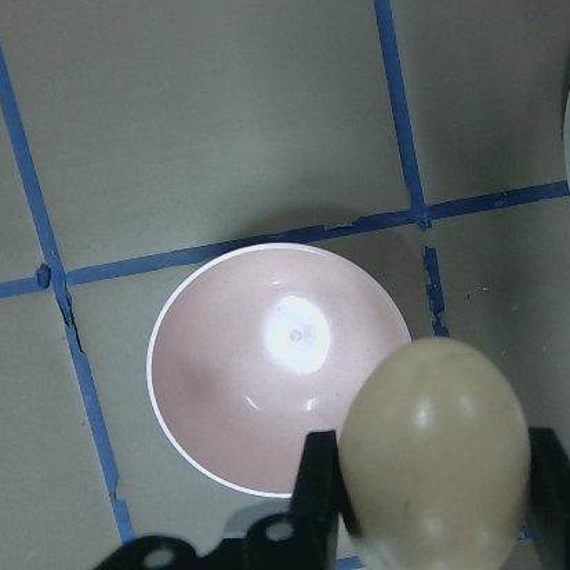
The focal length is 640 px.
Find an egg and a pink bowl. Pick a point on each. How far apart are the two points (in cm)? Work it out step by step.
Egg: pixel (435, 456), depth ≈ 13.7 cm
Pink bowl: pixel (269, 338), depth ≈ 41.1 cm
Difference in the image plane ≈ 8.6 cm
Depth difference = 41.1 − 13.7 = 27.4 cm
Total distance = √(difference in the image plane² + depth difference²) = √(8.6² + 27.4²) = 28.7 cm
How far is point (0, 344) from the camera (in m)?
0.416
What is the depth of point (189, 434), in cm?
36.8
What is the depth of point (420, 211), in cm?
40.9
